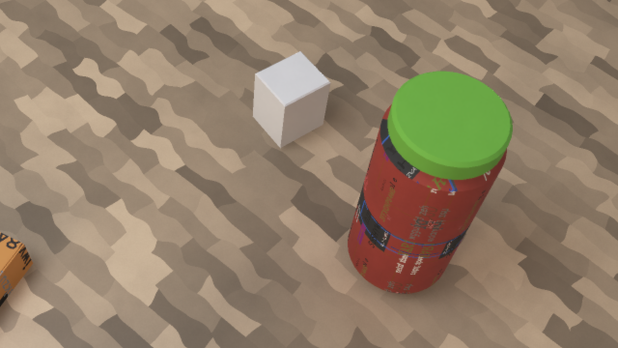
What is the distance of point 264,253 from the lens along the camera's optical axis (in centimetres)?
50.2

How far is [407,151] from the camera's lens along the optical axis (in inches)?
15.00

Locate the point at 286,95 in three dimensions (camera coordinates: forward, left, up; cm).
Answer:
(51.7, 1.6, 5.5)

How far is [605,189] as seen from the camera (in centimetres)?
56.1

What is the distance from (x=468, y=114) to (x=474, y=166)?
3.2 cm

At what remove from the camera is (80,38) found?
59.6 centimetres

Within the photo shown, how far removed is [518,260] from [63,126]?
343 millimetres

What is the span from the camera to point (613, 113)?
1.985 ft

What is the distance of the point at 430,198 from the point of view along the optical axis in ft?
1.293

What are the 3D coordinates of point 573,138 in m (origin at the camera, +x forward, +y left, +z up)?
(0.586, -0.206, 0.027)

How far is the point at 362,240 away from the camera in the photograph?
468mm

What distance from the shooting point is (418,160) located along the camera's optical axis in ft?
1.244

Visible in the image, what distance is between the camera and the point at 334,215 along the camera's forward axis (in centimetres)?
52.5

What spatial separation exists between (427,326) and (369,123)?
168 millimetres

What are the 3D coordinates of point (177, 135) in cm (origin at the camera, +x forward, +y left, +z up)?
(55.1, 9.9, 2.9)
